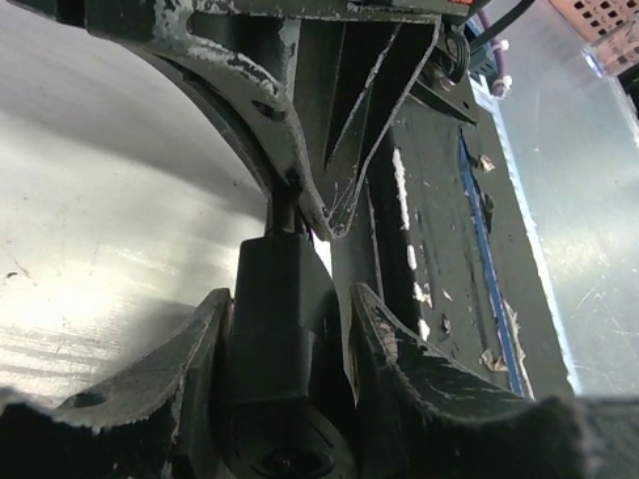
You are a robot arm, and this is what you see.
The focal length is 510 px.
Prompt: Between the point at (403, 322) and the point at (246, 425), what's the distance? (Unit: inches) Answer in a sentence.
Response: distance from the point at (403, 322) to the point at (246, 425) is roughly 5.1 inches

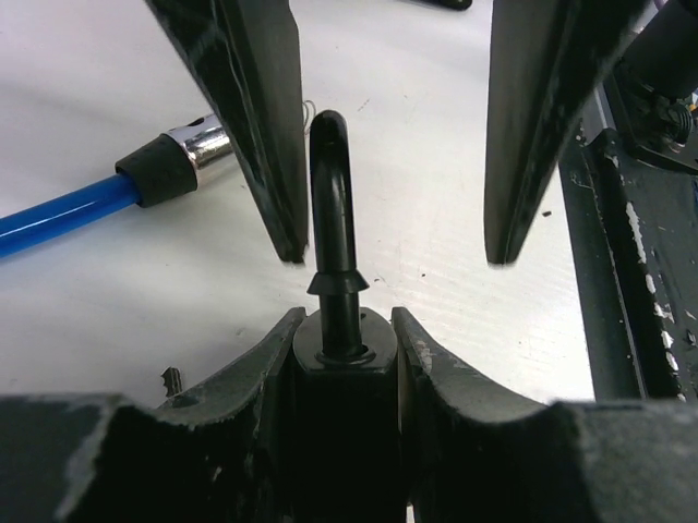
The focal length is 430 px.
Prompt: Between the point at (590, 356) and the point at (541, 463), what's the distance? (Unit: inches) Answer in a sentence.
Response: distance from the point at (590, 356) to the point at (541, 463) is roughly 8.1 inches

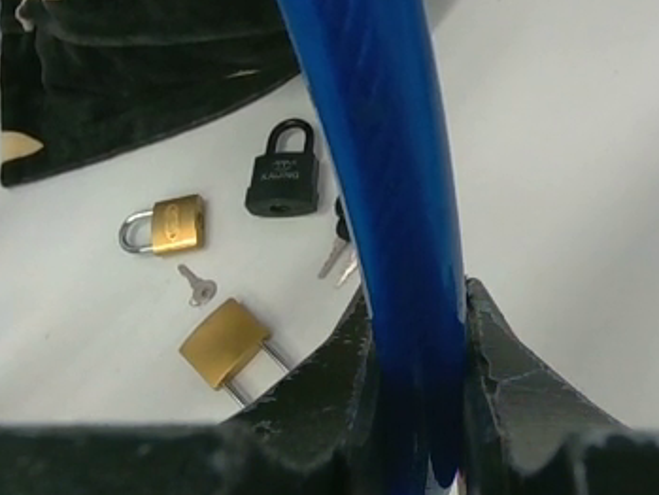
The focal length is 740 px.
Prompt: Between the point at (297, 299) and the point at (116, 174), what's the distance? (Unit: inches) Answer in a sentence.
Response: distance from the point at (297, 299) to the point at (116, 174) is roughly 8.7 inches

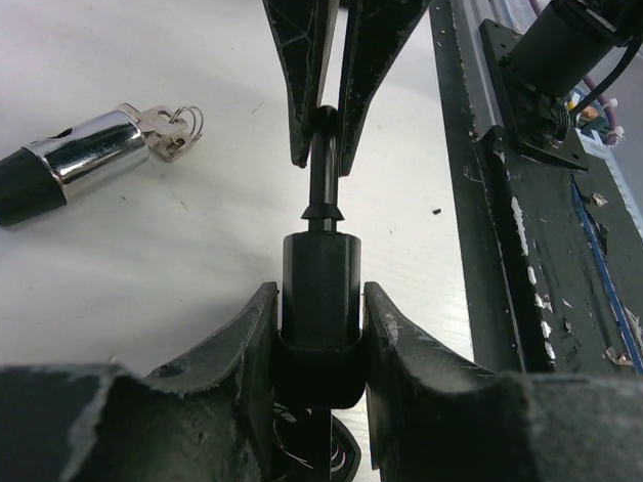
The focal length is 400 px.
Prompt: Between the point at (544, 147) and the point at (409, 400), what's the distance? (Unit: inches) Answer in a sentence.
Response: distance from the point at (544, 147) to the point at (409, 400) is roughly 11.7 inches

